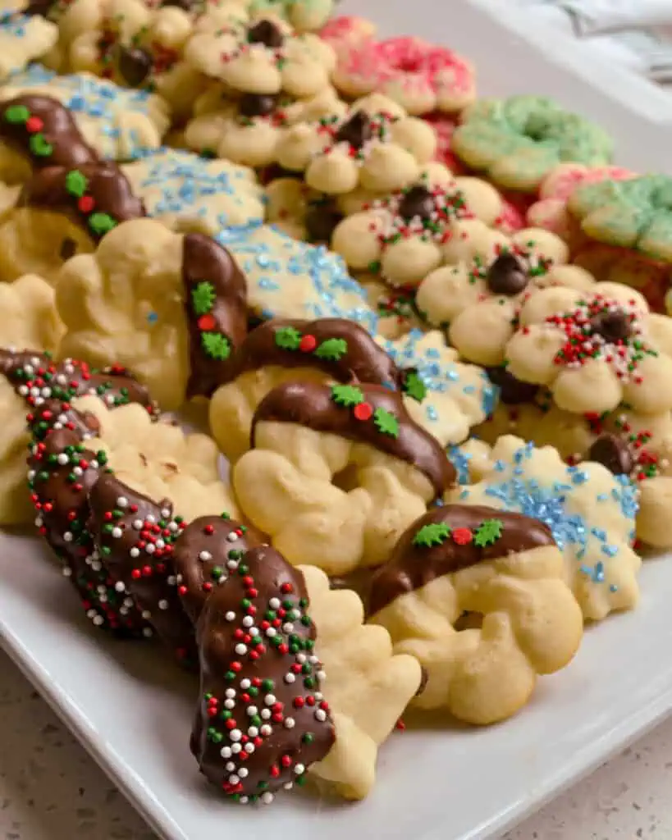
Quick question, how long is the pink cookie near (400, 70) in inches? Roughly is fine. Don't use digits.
two inches
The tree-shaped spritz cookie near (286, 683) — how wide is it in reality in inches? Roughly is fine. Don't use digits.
two inches
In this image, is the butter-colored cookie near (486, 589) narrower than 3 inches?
yep
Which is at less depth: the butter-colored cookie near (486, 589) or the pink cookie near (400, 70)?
the butter-colored cookie
